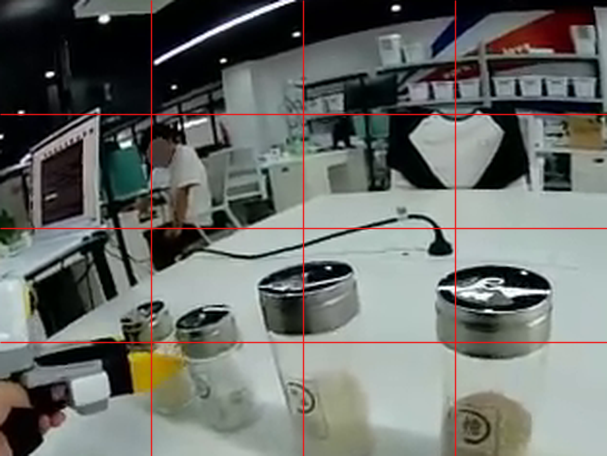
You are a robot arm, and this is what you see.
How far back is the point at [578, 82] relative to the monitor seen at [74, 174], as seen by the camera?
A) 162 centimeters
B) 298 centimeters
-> B
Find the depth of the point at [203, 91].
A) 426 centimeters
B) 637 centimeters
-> B
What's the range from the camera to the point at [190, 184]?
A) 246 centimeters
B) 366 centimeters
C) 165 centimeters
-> A
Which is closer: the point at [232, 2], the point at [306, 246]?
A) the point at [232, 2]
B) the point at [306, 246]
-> B
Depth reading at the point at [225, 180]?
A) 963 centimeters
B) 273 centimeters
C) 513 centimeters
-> B
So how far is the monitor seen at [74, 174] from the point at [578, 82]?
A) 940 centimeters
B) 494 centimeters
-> B
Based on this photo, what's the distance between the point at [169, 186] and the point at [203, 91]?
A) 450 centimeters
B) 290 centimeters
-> A
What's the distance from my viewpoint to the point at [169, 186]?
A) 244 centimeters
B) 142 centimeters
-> A
